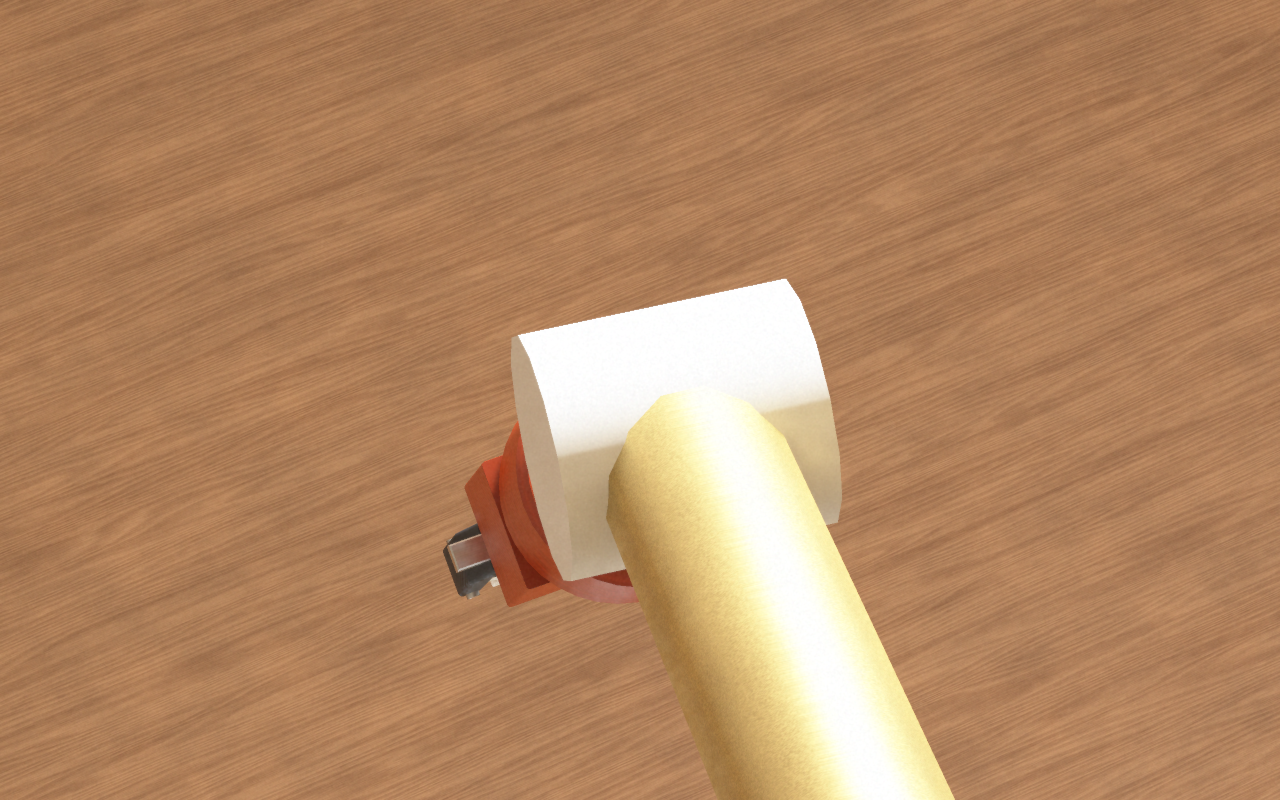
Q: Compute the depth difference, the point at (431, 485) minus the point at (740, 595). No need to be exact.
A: approximately 1.8 meters
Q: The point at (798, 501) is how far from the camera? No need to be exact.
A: approximately 1.2 meters
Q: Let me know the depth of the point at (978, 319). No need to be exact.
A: approximately 3.1 meters
